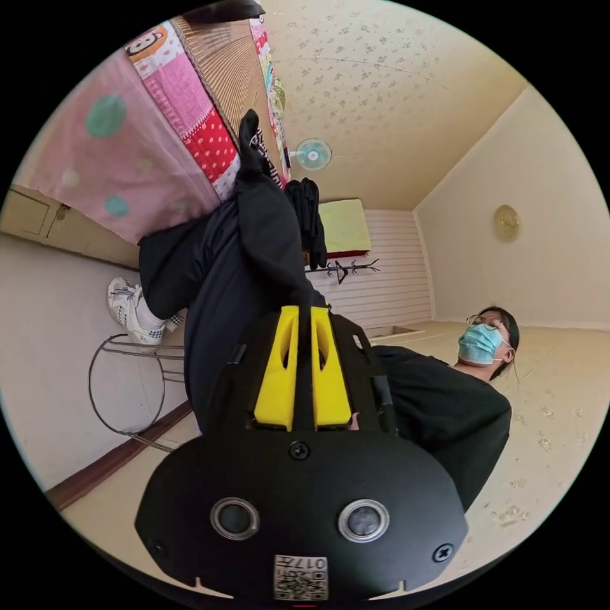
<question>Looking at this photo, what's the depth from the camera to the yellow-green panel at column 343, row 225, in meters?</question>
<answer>~3.218 m</answer>
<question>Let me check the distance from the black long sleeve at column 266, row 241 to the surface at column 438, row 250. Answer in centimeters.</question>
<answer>~413.5 cm</answer>
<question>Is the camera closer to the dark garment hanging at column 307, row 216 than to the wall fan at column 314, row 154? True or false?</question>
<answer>True</answer>
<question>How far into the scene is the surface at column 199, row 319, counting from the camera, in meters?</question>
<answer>~0.308 m</answer>
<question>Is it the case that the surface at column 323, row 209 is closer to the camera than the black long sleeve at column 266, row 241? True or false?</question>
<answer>False</answer>
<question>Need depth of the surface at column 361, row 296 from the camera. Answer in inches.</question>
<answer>~143.2 in</answer>
